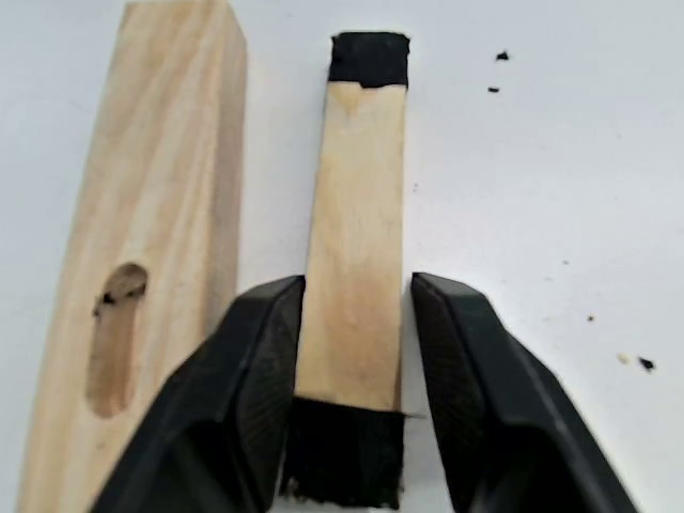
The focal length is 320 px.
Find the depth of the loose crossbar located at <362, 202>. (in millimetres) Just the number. 97
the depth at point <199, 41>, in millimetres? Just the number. 103
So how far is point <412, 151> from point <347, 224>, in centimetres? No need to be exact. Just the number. 3
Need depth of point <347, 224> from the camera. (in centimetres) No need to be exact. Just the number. 10
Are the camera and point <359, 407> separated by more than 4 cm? yes
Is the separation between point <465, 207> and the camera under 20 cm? yes
